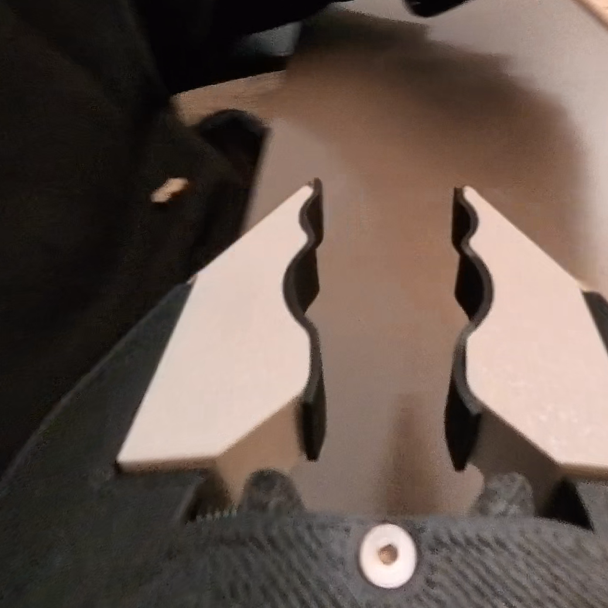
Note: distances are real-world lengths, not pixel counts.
The vector from point (245, 267) to point (443, 168) has a length of 6 inches.
Of point (267, 47) and point (245, 267), nearest the camera position is point (245, 267).
Measured from the camera, point (61, 85) is 8 inches away.
From the viewpoint of this photo, point (533, 77) is 9 inches away.
